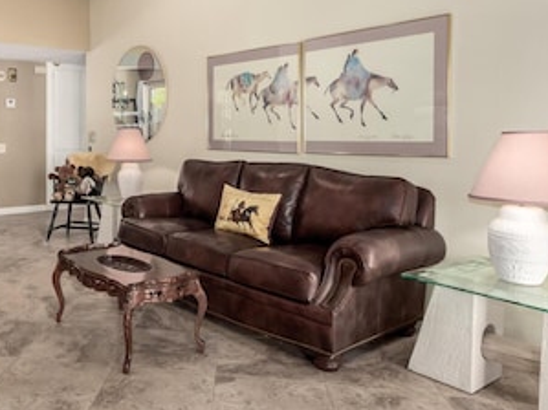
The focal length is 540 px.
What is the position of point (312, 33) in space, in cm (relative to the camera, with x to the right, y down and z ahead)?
(26, -123, 390)

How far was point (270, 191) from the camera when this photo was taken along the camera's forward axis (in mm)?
3833

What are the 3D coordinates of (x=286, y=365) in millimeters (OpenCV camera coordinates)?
(37, 793, 2880)

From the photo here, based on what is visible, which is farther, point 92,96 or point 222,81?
point 92,96

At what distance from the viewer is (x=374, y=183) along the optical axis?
3448 mm

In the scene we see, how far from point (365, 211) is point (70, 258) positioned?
5.72ft

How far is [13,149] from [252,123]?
4.01m

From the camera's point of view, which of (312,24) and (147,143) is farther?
(147,143)

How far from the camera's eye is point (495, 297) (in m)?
2.57

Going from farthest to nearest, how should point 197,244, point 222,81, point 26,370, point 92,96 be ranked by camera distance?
point 92,96 > point 222,81 > point 197,244 > point 26,370

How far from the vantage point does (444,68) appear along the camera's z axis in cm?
335

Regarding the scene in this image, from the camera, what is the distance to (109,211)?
15.5ft

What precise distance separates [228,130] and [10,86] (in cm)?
377

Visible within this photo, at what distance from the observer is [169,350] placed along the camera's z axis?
290 cm

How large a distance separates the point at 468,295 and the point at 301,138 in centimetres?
168

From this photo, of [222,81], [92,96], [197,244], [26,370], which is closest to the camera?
[26,370]

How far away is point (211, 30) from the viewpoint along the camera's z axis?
456 centimetres

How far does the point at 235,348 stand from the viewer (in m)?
3.02

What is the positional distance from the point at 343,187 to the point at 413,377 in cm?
116

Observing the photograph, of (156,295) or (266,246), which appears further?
(266,246)

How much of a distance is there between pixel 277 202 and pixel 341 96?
0.86 meters

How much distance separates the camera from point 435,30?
3.36 metres

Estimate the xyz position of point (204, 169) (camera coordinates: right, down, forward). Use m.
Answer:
(-0.57, -0.29, 4.32)
